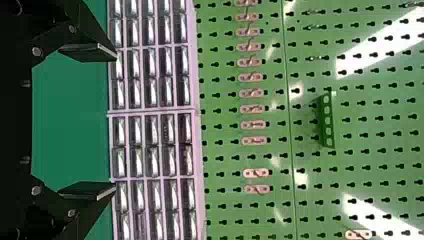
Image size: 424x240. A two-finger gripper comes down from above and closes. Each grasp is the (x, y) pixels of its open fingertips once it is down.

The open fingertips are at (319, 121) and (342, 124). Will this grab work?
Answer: Yes

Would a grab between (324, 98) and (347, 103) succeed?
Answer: No

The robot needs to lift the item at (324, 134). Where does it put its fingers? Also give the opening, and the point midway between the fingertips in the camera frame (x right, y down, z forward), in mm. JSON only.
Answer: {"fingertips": [[317, 127], [341, 116]], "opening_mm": 75, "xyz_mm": [332, 0, 613]}

